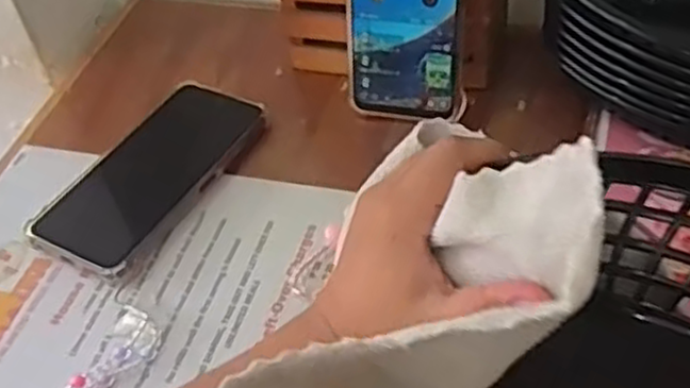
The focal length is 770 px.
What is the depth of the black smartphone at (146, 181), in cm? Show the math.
Opposite edges: (63, 259), (239, 98)
Real span across the line of sight ≈ 15.8 cm
Span in pixels = √((239 - 63)² + (259 - 98)²) = 239 px
Distance = focal length · real span / span in pixels = 770 · 15.8 / 239 = 50.9 cm
